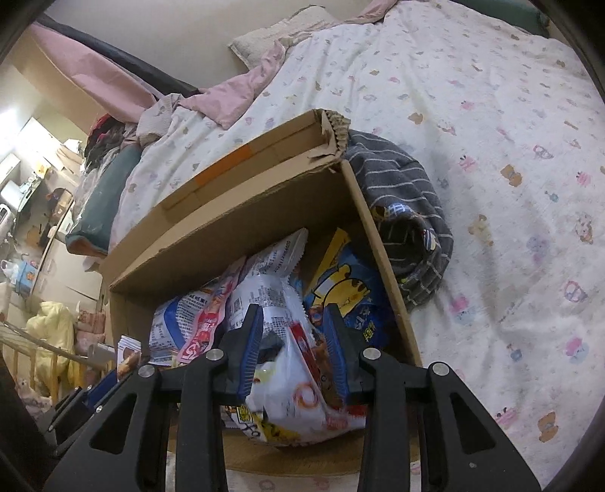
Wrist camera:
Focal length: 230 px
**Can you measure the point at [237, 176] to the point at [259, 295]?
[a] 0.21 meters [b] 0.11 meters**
a

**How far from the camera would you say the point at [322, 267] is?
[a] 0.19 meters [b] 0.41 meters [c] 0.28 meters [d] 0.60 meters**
a

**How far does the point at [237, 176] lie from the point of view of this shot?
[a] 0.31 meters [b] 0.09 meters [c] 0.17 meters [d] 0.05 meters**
a

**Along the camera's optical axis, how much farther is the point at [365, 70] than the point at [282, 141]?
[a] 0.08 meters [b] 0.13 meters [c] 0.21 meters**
a

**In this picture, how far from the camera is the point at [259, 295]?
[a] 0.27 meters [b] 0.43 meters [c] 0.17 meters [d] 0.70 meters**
c

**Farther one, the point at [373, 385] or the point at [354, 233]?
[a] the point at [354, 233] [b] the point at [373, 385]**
a

